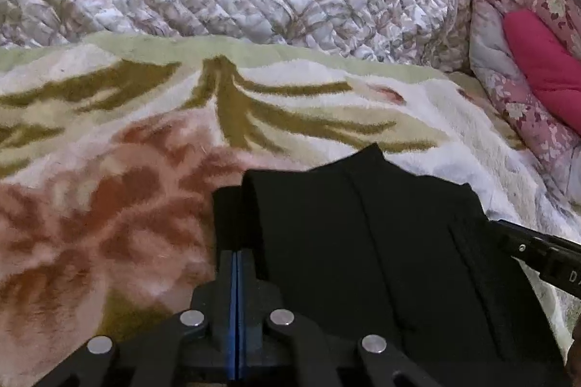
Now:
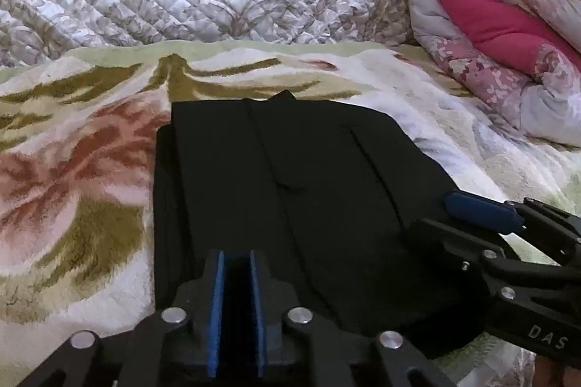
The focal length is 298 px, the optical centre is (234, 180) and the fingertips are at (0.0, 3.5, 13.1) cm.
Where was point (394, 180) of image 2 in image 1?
[489, 293]
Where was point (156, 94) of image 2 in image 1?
[203, 116]
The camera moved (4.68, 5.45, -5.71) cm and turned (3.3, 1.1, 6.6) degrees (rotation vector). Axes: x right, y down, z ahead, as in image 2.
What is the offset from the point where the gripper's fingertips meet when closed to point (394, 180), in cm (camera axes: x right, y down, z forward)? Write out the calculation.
In image 1: (489, 293)
Lens distortion: too large to triangulate
Depth by eye ≈ 16.8 cm
Right of the camera ≈ 10.1 cm
Down from the camera ≈ 0.0 cm
Offset = (right, down, depth) - fingertips = (10.1, 0.0, 16.8) - (0.0, 3.5, 13.1) = (10.1, -3.5, 3.7) cm
Between the fingers? no
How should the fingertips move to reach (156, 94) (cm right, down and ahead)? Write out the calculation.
In image 1: (203, 116)
Lens distortion: too large to triangulate
Depth by eye ≈ 29.4 cm
Right of the camera ≈ -8.1 cm
Down from the camera ≈ -9.0 cm
Offset = (right, down, depth) - fingertips = (-8.1, -9.0, 29.4) - (0.0, 3.5, 13.1) = (-8.1, -12.5, 16.3) cm
Between the fingers? no
